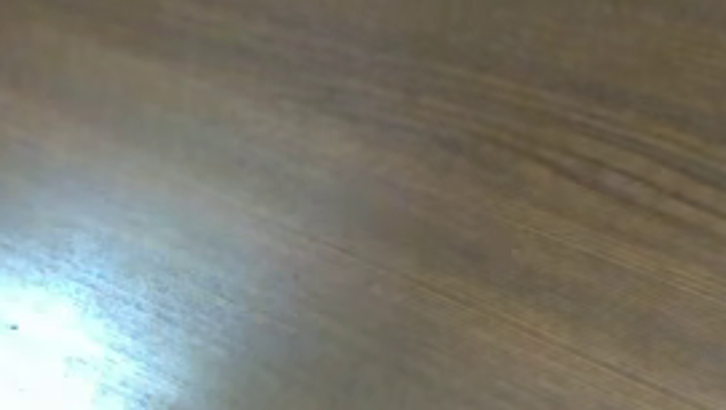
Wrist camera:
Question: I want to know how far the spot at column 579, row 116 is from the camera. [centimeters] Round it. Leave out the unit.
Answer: 38

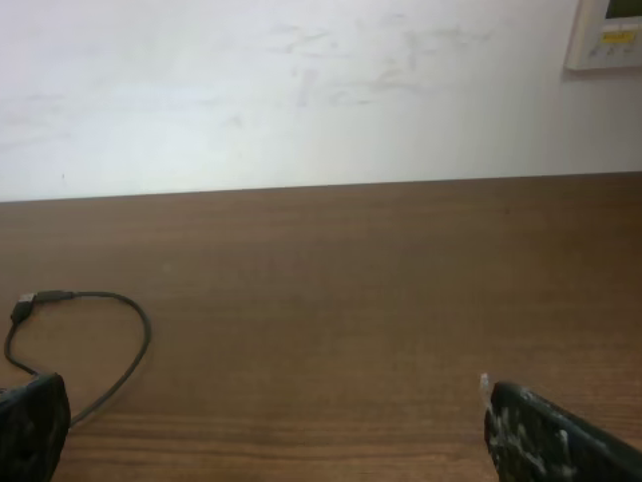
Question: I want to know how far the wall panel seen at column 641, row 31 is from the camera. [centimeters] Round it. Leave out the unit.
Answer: 54

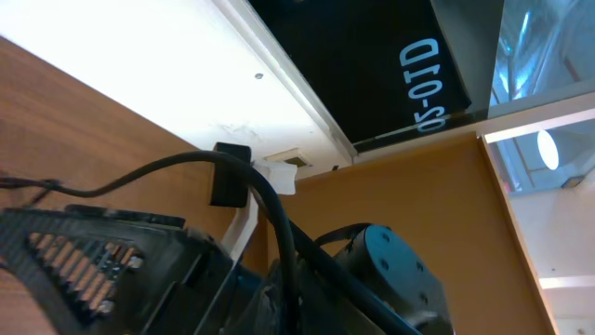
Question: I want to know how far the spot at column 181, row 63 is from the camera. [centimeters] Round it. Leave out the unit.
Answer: 62

